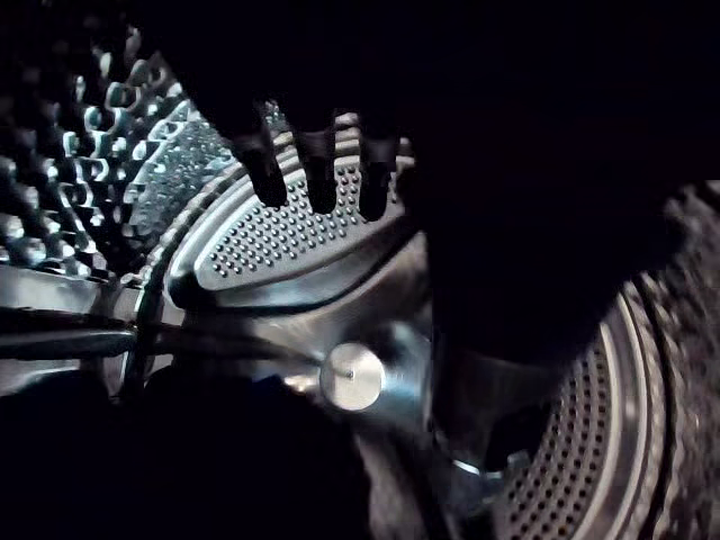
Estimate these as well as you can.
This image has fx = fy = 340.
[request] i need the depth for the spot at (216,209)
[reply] I'd estimate 466 millimetres.
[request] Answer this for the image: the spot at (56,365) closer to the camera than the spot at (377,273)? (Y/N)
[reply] Y.
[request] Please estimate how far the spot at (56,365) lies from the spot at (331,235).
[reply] It's about 338 millimetres.
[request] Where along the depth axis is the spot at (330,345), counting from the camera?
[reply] Depth: 475 millimetres.
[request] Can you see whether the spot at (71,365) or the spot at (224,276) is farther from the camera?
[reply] The spot at (224,276) is farther.
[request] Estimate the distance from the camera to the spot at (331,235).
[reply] The depth is 471 millimetres.
